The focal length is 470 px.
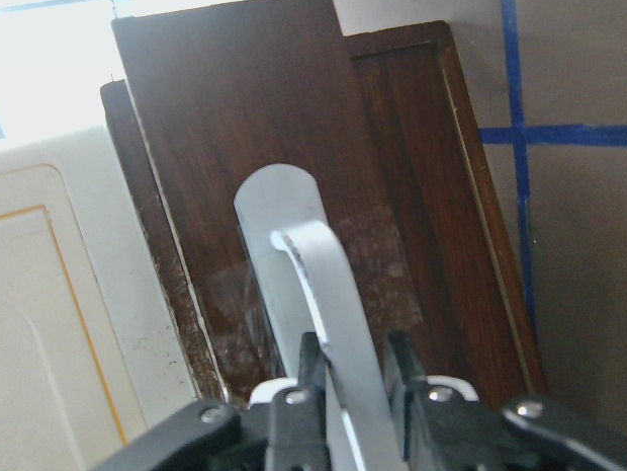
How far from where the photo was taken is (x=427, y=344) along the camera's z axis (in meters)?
0.279

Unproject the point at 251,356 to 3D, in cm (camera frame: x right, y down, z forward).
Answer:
(-2.5, 4.8, 18.9)

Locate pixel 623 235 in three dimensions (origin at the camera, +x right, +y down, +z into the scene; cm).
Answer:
(14.7, 0.0, 22.2)

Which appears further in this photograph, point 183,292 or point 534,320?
point 534,320

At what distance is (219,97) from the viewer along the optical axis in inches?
7.02

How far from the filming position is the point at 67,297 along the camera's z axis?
232mm

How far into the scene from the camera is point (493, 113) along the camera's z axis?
0.904 ft

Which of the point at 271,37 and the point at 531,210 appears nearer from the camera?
the point at 271,37

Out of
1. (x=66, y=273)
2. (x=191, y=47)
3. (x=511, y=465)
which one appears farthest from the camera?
(x=66, y=273)

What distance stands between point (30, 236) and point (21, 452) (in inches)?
4.00

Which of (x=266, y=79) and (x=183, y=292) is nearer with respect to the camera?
(x=266, y=79)

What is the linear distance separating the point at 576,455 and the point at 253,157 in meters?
0.139

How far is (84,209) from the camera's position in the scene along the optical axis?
0.770ft

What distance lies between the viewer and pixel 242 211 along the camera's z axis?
170mm

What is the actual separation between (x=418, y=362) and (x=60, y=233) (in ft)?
0.611

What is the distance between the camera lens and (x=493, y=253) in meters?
0.292

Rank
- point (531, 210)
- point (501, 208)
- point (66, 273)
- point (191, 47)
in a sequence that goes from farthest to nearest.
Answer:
point (501, 208) > point (531, 210) > point (66, 273) > point (191, 47)

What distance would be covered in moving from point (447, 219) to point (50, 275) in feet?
0.711

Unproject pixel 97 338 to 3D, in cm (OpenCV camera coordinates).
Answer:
(-10.6, 5.1, 23.5)

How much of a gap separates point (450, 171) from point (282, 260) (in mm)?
158

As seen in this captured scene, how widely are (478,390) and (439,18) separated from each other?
0.231 m

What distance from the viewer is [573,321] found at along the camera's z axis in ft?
0.878

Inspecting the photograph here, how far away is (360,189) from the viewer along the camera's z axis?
7.71 inches
